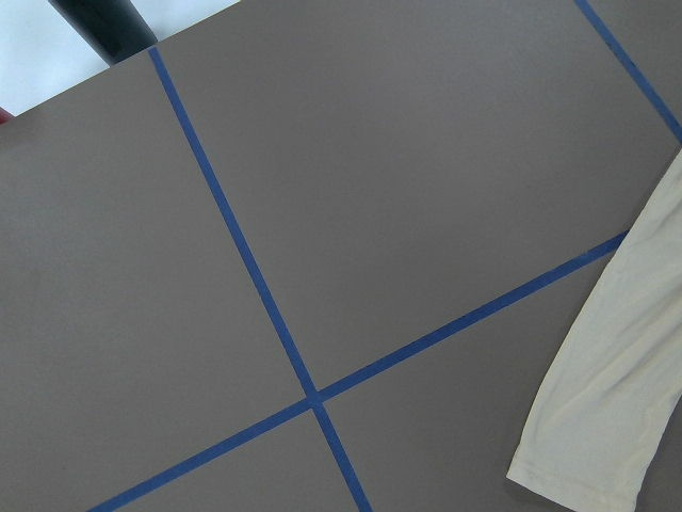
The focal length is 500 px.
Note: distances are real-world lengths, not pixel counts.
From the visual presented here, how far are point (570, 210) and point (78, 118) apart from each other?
49.2cm

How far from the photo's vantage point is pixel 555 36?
480 millimetres

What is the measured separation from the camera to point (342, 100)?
487mm

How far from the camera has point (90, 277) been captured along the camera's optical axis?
47.3 cm

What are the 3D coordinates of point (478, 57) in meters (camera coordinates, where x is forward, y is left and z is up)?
(0.483, -0.134, 0.197)

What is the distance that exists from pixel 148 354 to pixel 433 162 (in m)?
0.316

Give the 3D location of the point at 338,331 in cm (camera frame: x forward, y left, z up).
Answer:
(43.9, 0.3, -6.4)

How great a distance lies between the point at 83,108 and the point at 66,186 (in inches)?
3.38

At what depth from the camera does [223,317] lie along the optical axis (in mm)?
452

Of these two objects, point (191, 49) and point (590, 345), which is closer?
point (590, 345)

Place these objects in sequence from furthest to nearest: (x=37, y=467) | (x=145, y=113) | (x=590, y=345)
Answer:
(x=145, y=113) > (x=37, y=467) > (x=590, y=345)

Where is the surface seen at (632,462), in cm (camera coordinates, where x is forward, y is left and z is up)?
(38.8, -22.9, -16.0)

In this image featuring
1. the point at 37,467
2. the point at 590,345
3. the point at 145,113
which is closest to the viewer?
the point at 590,345

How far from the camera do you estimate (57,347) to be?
461 millimetres

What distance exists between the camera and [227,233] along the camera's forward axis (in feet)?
1.541

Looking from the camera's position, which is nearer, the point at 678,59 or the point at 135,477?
the point at 135,477

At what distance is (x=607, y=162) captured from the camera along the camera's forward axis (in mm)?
447

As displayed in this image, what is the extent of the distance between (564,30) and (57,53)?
23.12 inches

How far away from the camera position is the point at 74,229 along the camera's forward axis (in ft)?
1.593

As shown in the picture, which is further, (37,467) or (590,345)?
(37,467)

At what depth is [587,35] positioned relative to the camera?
476 millimetres

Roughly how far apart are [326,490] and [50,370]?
0.275 meters

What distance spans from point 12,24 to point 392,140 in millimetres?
530
